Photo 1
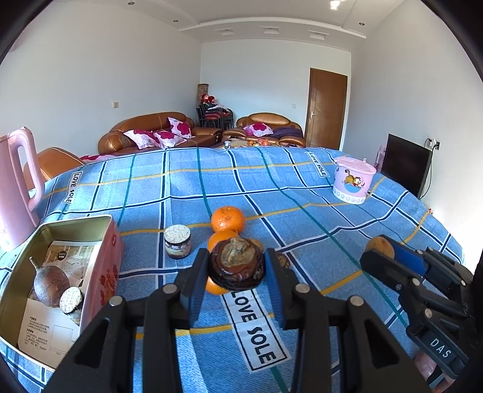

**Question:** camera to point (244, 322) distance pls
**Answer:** The camera is 14 centimeters from point (244, 322).

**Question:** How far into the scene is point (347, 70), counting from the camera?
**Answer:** About 273 centimeters from the camera.

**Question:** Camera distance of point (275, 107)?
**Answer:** Looks like 363 centimeters.

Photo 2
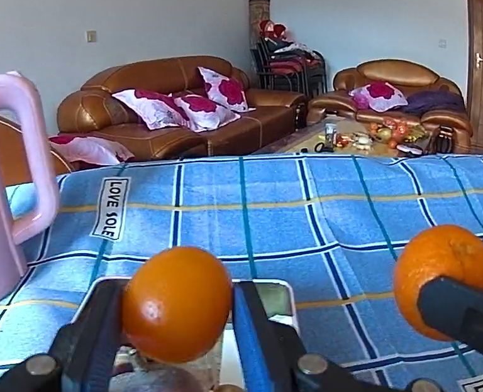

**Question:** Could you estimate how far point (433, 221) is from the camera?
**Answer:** I'd say 44 centimeters.

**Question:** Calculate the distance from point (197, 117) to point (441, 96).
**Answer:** Estimated: 235 centimeters.

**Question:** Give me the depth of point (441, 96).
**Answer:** Its depth is about 321 centimeters.

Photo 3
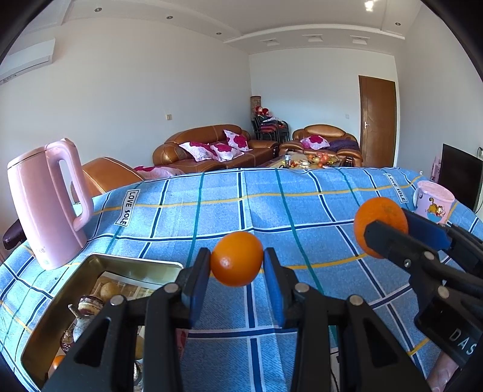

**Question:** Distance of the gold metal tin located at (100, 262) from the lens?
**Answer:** 19 centimeters or so.

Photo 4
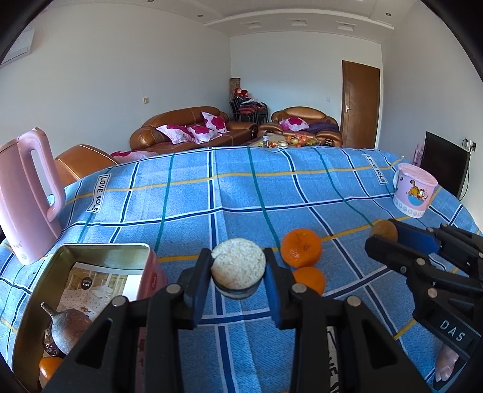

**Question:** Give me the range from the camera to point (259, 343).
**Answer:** Around 12 centimeters.

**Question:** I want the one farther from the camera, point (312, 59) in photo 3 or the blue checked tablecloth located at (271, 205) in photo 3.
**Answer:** Point (312, 59) in photo 3, I'd say.

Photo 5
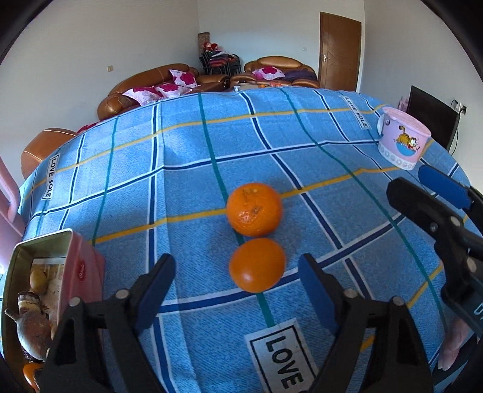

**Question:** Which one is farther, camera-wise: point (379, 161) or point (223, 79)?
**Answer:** Point (223, 79) is the farther one.

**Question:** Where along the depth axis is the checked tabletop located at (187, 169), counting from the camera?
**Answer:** The depth is 21 centimeters.

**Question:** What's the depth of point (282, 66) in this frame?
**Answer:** 263 centimeters.

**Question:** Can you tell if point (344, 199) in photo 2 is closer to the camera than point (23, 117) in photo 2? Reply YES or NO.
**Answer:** NO

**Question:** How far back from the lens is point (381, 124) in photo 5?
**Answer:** Depth: 25 centimeters.

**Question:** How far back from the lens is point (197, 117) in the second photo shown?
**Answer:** About 253 centimeters from the camera.

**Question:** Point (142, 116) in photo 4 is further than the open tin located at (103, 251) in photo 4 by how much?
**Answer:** by 197 centimeters

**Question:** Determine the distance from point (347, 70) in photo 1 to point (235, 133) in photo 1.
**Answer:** Roughly 308 centimeters.

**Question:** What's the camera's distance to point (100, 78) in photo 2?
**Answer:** About 251 centimeters from the camera.

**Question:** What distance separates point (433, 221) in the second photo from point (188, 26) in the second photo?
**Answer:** It comes to 345 centimeters.

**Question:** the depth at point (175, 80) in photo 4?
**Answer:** Roughly 240 centimeters.

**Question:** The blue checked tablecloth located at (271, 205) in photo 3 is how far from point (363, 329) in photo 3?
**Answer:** roughly 28 centimeters

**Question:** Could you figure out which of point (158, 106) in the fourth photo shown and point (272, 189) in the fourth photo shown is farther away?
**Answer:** I think point (158, 106) in the fourth photo shown.

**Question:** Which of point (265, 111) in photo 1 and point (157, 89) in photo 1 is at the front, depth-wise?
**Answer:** Pretty sure it's point (157, 89) in photo 1.

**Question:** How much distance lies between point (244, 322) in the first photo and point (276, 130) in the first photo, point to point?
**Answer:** About 358 centimeters.

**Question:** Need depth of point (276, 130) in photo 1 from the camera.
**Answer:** Close to 328 centimeters.

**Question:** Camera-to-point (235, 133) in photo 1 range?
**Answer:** Its depth is about 322 centimeters.

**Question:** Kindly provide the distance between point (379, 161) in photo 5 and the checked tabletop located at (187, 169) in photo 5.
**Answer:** It comes to 29 centimeters.

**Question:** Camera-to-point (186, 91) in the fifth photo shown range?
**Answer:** Roughly 206 centimeters.

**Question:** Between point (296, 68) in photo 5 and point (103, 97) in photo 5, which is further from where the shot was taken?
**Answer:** The more distant is point (296, 68) in photo 5.

